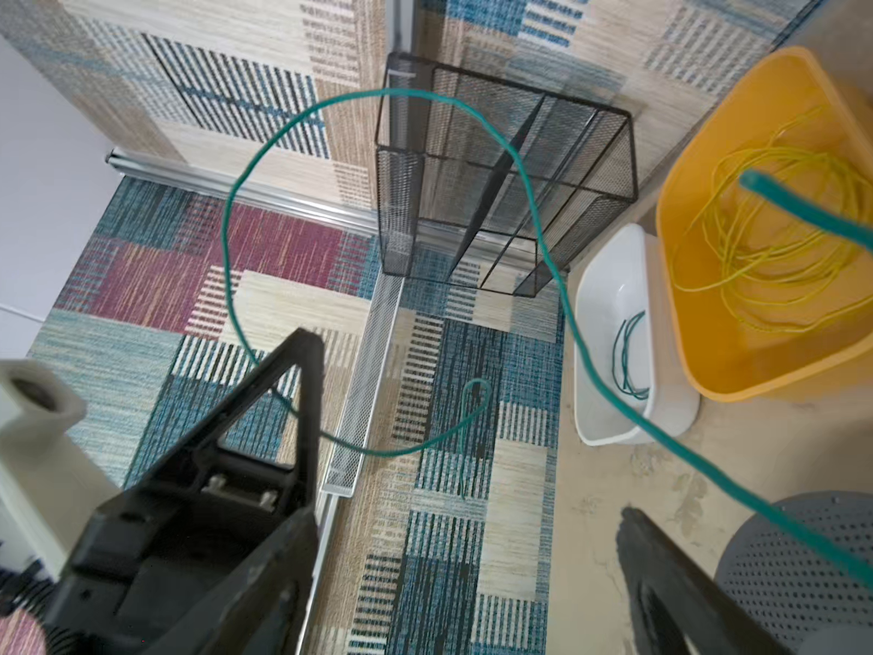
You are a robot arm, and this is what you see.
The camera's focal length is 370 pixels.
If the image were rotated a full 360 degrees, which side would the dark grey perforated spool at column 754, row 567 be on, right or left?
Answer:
right
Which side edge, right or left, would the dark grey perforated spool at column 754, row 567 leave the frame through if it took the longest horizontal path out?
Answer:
left
